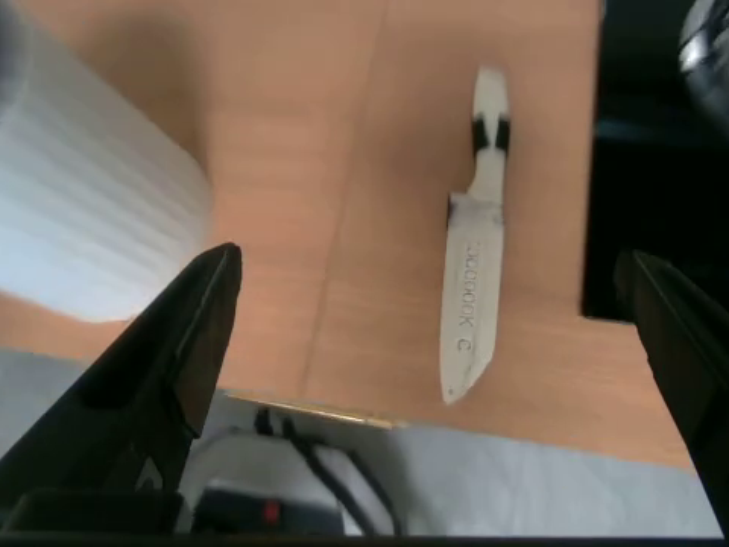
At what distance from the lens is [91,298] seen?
367mm

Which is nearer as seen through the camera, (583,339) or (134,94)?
(583,339)

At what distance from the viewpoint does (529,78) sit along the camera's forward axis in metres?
0.410

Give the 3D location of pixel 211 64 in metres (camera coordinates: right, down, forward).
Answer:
(-0.143, -0.197, 0.477)

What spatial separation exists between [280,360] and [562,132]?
0.285 m

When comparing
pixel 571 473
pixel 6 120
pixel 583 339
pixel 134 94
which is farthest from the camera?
pixel 571 473

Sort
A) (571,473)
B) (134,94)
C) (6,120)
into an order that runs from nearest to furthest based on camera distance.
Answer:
(6,120)
(134,94)
(571,473)

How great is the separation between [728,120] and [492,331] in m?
0.252

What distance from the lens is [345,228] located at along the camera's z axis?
39.9cm

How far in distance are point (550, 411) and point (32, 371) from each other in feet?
4.656

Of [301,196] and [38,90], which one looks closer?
[38,90]

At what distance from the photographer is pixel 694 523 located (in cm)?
92.6

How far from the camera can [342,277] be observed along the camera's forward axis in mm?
387

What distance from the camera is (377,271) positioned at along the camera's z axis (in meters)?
0.383

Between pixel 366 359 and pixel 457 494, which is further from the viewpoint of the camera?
pixel 457 494

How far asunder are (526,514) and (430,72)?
3.014 feet

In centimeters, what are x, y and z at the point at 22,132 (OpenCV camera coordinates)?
(-16.9, -7.0, 25.5)

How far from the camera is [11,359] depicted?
4.416ft

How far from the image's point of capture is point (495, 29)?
43.2 centimetres

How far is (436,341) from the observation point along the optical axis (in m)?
0.358

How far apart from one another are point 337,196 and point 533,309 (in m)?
0.178

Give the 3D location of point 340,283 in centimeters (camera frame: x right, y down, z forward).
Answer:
(-1.8, 0.8, 38.5)

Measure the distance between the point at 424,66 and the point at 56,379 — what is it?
4.278 feet
